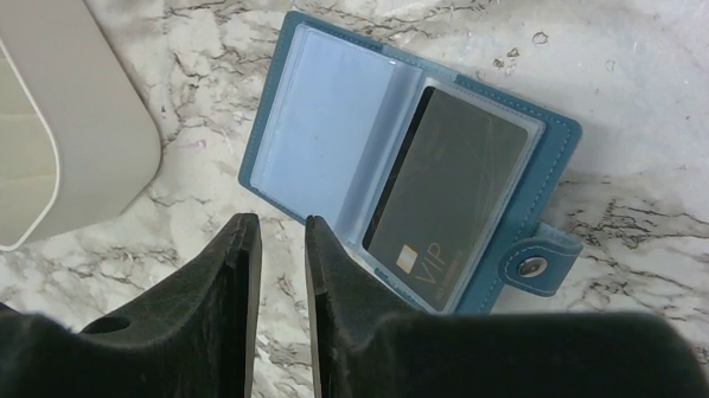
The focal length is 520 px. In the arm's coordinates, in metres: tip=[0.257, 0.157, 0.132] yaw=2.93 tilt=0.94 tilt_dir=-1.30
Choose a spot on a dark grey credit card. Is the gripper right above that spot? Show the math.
Dark grey credit card: pixel (461, 151)
Spot straight below the gripper: (405, 185)
Offset right in the picture ≈ 0.027 m
Offset up in the picture ≈ 0.017 m
Picture right, in the arm's axes = (cos(yaw), sin(yaw)) = (cos(2.93), sin(2.93)) = (-0.978, 0.210)
Picture up, in the arm's axes = (-sin(yaw), cos(yaw)) = (-0.210, -0.978)
Move = offset right × picture right + offset up × picture up = 0.027 × (-0.978, 0.210) + 0.017 × (-0.210, -0.978) = (-0.030, -0.011) m
Target = tip + move = (0.257, 0.157) + (-0.030, -0.011) = (0.227, 0.146) m
Length of the move = √((-0.030)² + (-0.011)²) = 0.032 m
Lined up (within 0.02 m)? 0.032 ≥ 0.02, so no
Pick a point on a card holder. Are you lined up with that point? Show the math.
Card holder: pixel (343, 115)
Spot straight below the gripper: (405, 185)
Offset right in the picture ≈ -0.034 m
Offset up in the picture ≈ 0.033 m
Picture right, in the arm's axes = (cos(yaw), sin(yaw)) = (cos(2.93), sin(2.93)) = (-0.978, 0.210)
Picture up, in the arm's axes = (-sin(yaw), cos(yaw)) = (-0.210, -0.978)
Move = offset right × picture right + offset up × picture up = -0.034 × (-0.978, 0.210) + 0.033 × (-0.210, -0.978) = (0.026, -0.039) m
Target = tip + move = (0.257, 0.157) + (0.026, -0.039) = (0.283, 0.118) m
Length of the move = √(0.026² + (-0.039)²) = 0.047 m
Lined up (within 0.02 m)? 0.047 ≥ 0.02, so no
